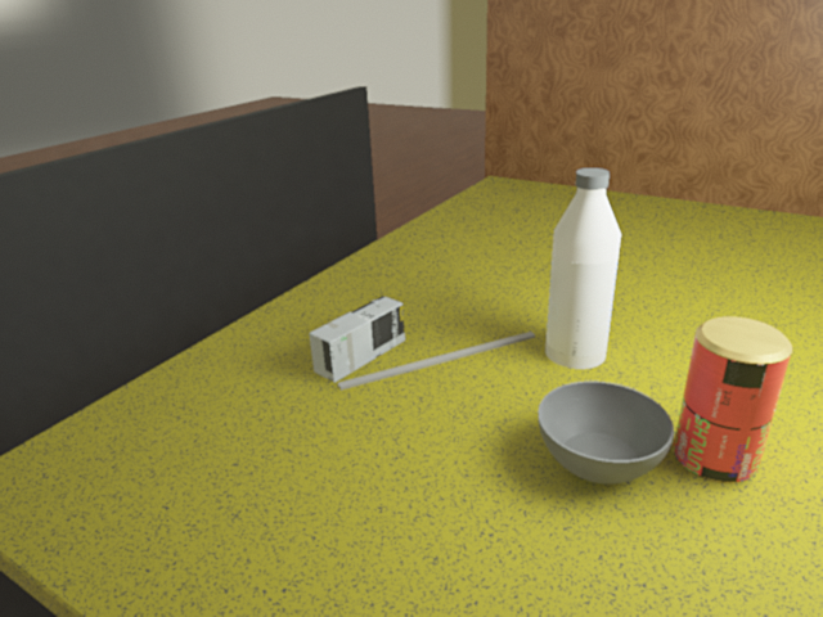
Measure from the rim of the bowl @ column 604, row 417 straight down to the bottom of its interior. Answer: Around 4.1 cm.
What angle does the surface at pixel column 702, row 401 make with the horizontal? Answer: Around 90 degrees.
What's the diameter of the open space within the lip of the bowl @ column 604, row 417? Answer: Around 10.4 cm.
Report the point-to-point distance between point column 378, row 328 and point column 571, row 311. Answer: Around 20.6 cm.
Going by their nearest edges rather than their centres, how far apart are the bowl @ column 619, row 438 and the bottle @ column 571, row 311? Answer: Around 8.8 cm.
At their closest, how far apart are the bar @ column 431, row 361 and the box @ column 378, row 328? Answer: Around 0.7 cm.
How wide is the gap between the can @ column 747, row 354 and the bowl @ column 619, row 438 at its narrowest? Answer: Around 1.0 cm.
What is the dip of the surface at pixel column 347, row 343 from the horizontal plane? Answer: Around 90 degrees.
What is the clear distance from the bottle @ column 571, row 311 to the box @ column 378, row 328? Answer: Around 16.1 cm.
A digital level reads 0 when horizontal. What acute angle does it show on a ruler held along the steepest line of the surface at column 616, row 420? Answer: Around 53 degrees.
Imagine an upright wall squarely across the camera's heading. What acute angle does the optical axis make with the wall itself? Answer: Around 62 degrees.
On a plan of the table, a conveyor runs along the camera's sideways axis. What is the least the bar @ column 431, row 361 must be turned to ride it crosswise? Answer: Around 68 degrees.
